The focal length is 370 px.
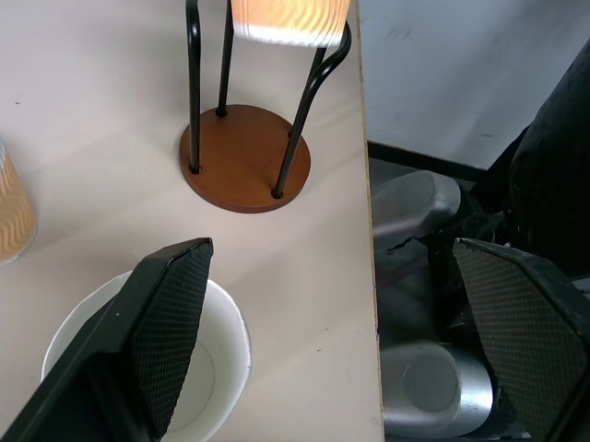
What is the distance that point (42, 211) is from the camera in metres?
0.243

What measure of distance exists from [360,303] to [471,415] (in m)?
0.201

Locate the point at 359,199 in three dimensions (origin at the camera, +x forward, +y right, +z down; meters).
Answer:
(0.309, 0.055, -0.020)

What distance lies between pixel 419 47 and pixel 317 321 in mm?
873

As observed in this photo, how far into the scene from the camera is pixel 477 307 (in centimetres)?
9.4

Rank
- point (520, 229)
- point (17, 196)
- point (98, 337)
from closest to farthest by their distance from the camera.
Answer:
point (98, 337)
point (17, 196)
point (520, 229)

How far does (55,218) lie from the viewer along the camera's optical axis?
0.242 meters

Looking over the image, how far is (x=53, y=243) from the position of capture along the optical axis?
234 millimetres

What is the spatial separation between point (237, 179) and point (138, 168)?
75 millimetres

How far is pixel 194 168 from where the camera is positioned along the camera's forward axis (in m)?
0.268

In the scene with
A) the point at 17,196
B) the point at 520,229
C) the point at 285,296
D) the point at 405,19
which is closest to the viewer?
the point at 17,196

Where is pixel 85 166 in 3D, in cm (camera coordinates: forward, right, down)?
(26.6, -15.4, -4.2)

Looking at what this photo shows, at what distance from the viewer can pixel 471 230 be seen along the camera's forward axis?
411 mm

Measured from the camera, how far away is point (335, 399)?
231 mm

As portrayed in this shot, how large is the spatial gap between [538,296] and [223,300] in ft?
0.391

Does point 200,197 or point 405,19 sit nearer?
point 200,197

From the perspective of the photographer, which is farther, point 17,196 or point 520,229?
point 520,229

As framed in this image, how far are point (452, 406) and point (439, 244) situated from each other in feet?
0.624

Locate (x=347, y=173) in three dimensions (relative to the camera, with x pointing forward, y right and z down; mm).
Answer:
(320, 46, -44)

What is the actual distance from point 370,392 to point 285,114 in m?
0.241

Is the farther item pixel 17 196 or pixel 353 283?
pixel 353 283

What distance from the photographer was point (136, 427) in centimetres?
6.5

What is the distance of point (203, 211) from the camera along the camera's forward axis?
27.2 centimetres
